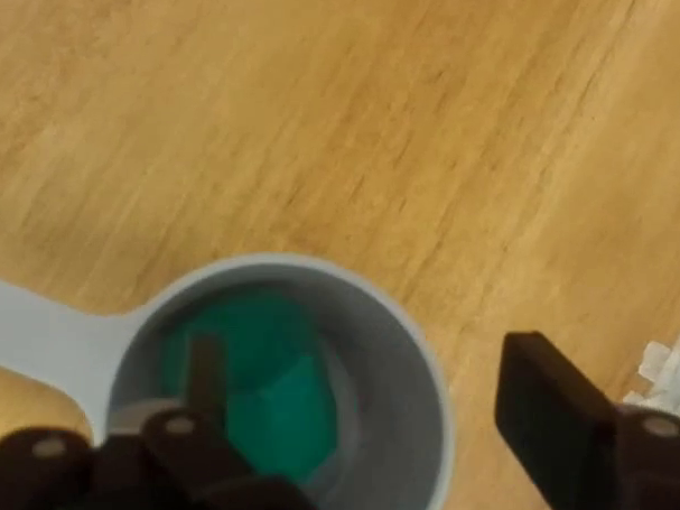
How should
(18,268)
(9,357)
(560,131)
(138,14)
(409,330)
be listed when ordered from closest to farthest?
(9,357) → (409,330) → (18,268) → (138,14) → (560,131)

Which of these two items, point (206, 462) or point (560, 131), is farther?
point (560, 131)

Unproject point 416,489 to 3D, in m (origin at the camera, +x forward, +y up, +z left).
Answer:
(0.208, -0.058, -0.018)

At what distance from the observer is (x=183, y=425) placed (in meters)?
0.120

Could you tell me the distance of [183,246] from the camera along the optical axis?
0.252 meters

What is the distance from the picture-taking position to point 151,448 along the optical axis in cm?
11.4

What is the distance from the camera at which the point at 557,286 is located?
284 millimetres

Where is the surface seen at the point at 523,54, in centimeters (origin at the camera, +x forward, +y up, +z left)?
(29.3, 6.8, -6.1)

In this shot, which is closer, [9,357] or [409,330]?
[9,357]

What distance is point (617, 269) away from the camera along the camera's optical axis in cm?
29.1

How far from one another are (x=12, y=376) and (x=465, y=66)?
0.178 m

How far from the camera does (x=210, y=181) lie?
0.258 meters

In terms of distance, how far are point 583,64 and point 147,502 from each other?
0.238m

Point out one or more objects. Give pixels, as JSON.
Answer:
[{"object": "green block", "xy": [288, 414]}]

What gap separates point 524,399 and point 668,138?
6.85 inches

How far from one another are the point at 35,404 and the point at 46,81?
0.328 feet

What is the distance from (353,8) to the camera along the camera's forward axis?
0.279 meters

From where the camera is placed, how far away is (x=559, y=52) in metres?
0.297
